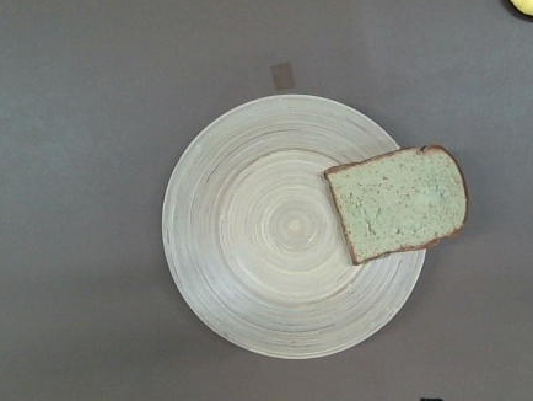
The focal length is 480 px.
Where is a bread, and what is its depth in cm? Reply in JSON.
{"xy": [400, 199], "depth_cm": 51.7}
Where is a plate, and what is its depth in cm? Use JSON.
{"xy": [256, 251], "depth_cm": 57.3}
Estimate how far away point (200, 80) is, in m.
0.556
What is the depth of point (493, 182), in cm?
56.5
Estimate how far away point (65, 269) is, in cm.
58.5
